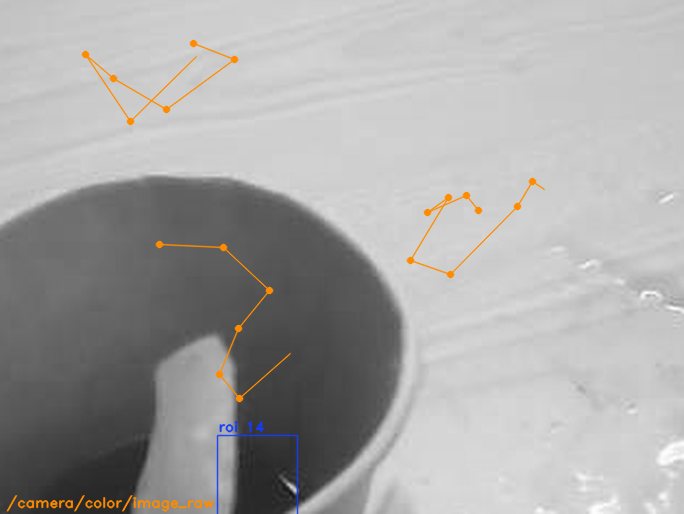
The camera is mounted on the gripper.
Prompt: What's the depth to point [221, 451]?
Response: about 9.3 centimeters

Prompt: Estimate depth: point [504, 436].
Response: about 25.0 centimeters

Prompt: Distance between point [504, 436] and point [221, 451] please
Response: about 16.7 centimeters

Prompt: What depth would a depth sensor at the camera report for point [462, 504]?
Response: about 23.4 centimeters

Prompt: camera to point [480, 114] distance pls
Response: about 36.7 centimeters

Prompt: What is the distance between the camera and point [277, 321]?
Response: about 17.5 centimeters

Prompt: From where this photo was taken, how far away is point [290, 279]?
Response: about 16.9 centimeters

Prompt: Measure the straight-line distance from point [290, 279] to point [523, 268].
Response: about 14.6 centimeters

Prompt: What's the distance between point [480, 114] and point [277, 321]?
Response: about 21.2 centimeters

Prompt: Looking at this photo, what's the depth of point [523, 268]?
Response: about 30.0 centimeters

